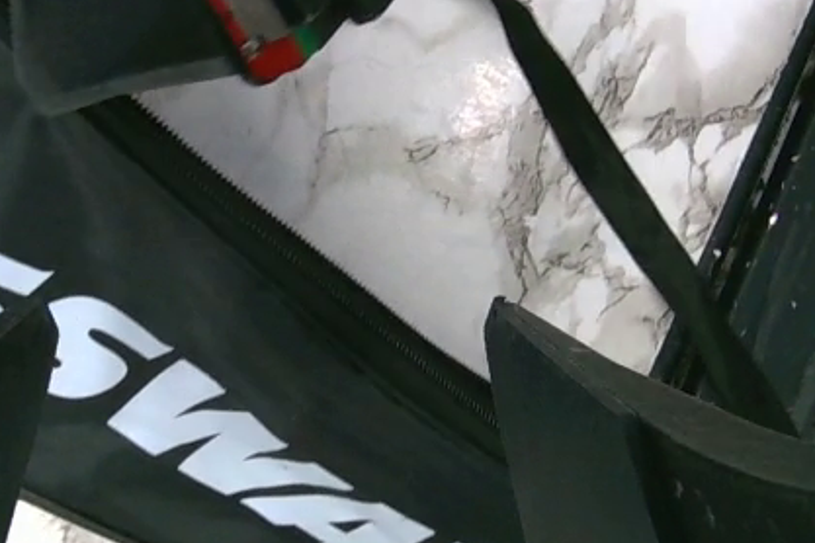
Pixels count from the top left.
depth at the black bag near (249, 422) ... 268 mm
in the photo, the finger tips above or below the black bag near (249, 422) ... above
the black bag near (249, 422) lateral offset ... 12 mm to the left
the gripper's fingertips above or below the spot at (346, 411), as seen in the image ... above
